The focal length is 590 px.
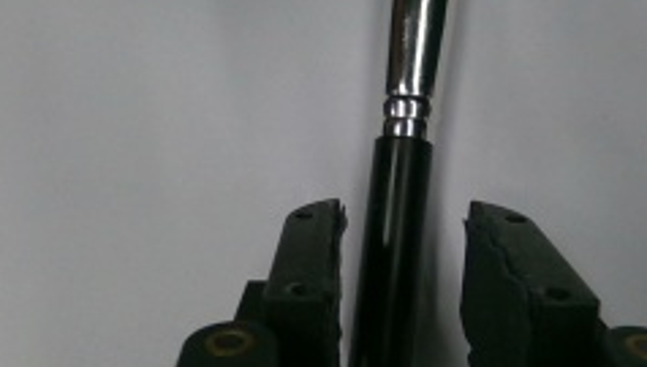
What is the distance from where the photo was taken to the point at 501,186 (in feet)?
0.402

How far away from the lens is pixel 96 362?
0.125 meters

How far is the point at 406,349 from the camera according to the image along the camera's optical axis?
0.093 meters

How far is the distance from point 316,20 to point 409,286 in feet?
0.233

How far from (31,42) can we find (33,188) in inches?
1.47

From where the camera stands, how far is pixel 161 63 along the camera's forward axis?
0.461 feet

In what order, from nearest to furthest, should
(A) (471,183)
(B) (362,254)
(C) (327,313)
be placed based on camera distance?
(C) (327,313) → (B) (362,254) → (A) (471,183)

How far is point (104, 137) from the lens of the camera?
0.138 metres

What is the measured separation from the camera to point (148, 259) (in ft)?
0.423

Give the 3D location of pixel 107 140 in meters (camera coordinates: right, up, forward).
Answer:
(-0.049, 0.010, 0.138)

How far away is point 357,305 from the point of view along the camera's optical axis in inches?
3.79

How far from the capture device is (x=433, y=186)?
0.117 metres

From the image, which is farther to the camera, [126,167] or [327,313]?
[126,167]

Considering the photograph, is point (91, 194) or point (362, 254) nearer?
point (362, 254)

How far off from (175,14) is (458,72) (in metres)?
0.068

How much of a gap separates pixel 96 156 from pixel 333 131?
0.179ft

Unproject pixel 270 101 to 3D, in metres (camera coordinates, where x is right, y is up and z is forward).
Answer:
(-0.012, 0.018, 0.134)

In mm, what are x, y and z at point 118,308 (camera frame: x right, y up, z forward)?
(-44, -27, 127)

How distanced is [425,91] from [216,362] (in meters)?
0.061

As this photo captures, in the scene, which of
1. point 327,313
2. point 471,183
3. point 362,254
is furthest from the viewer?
point 471,183

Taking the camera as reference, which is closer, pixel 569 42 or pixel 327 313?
pixel 327 313

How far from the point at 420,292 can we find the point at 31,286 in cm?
8.7

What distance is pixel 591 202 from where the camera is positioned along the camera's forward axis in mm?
119
